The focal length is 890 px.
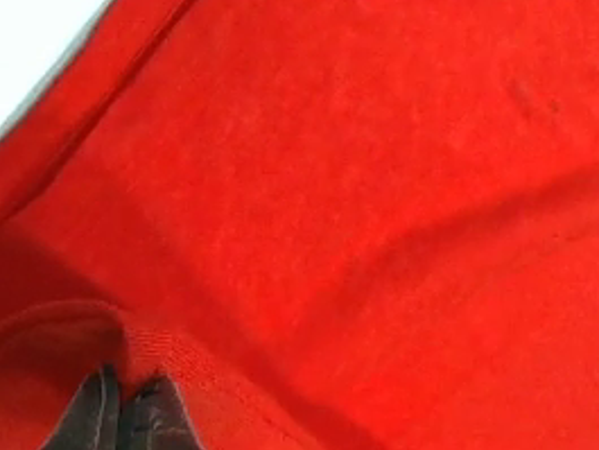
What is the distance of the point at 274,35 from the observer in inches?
8.99

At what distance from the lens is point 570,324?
348 millimetres

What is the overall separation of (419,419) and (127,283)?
0.132 m

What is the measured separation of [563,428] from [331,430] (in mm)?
128

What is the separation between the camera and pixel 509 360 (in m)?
0.331

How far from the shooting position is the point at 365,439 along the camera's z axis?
0.294 m

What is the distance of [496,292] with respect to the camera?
0.314 metres

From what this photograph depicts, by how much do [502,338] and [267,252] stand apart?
0.384ft

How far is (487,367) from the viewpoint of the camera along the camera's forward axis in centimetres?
32.3

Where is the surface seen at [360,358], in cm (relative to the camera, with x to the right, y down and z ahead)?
(1.8, 4.2, 27.9)

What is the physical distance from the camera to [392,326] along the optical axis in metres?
0.284

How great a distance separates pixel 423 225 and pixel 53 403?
0.477ft

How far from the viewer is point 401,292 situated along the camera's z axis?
282mm

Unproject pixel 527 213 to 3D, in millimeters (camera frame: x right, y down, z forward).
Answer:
(75, -3, 311)

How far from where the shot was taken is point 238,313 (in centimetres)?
24.4

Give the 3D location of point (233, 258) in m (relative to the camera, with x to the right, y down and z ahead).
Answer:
(-0.018, 0.009, 0.238)

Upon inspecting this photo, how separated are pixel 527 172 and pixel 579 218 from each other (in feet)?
0.113
